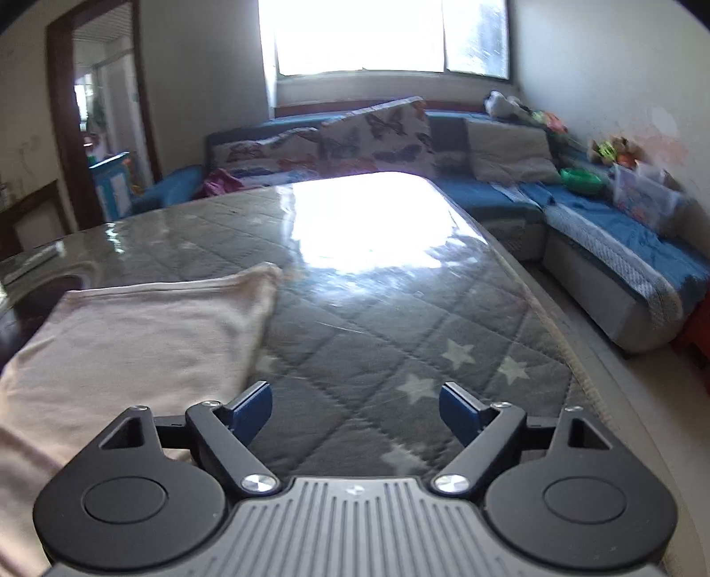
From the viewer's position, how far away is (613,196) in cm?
129.8

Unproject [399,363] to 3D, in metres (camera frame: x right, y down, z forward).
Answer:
(0.027, 0.034, 0.198)

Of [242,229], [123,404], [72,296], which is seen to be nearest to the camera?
[123,404]

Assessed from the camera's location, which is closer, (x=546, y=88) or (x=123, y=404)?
(x=123, y=404)

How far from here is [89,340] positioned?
0.22 metres

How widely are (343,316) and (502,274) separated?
5.82 inches

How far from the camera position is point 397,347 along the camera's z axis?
210 millimetres

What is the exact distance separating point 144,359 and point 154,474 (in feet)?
0.63

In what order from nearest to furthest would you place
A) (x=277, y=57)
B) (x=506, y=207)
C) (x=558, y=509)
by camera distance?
(x=558, y=509) → (x=506, y=207) → (x=277, y=57)

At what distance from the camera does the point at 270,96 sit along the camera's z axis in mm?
1680

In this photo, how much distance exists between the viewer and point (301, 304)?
25.4cm

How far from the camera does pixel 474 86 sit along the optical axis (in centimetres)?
215.9

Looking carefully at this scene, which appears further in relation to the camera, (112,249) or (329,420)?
(112,249)

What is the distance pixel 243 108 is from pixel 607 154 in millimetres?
2188

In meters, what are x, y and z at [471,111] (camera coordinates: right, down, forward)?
(0.891, -1.502, 2.083)

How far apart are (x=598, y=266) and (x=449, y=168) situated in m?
1.06

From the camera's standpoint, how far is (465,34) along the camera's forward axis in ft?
6.44

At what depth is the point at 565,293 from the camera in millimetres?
1324

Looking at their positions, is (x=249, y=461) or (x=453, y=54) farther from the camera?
(x=453, y=54)

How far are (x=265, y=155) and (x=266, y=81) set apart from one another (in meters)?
0.52

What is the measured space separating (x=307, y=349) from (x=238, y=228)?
250 millimetres

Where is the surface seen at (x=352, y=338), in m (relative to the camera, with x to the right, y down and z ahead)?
(-0.002, 0.021, 0.219)

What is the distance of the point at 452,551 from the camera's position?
34mm
